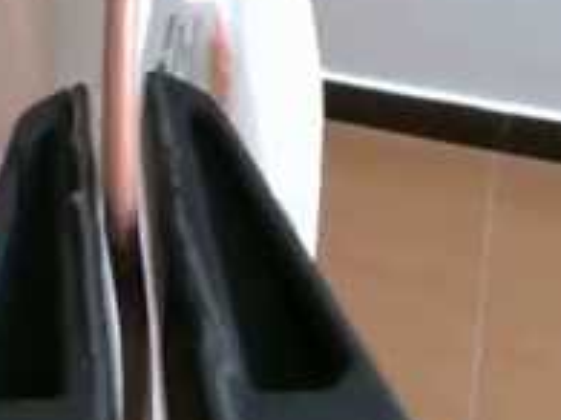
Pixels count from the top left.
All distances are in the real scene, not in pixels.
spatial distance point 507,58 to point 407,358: 1.6 ft
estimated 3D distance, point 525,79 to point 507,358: 1.4 ft
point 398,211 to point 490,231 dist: 0.5 ft
